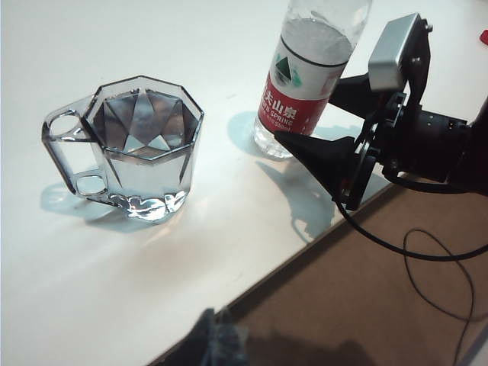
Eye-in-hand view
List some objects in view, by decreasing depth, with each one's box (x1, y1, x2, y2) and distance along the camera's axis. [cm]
red object: [258, 74, 329, 135]; 32.6 cm
clear glass mug: [42, 76, 204, 223]; 29.0 cm
plastic water bottle: [254, 0, 372, 159]; 26.4 cm

